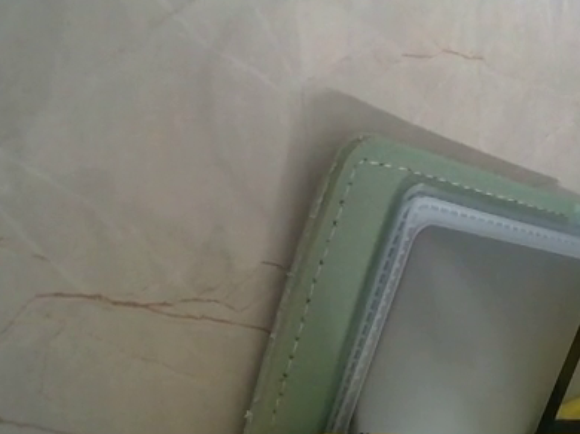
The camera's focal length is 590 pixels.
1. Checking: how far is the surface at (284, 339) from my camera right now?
~8.4 centimetres
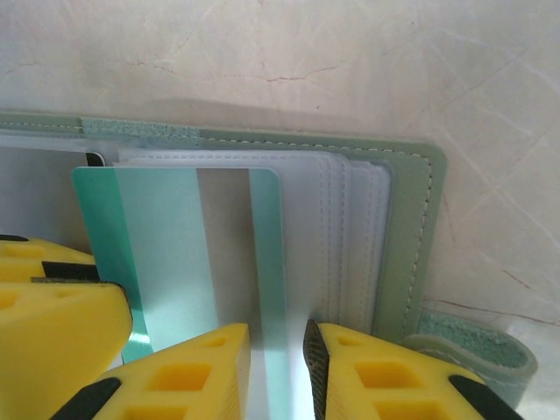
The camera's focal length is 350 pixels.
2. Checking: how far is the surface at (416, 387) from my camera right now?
~6.0 centimetres
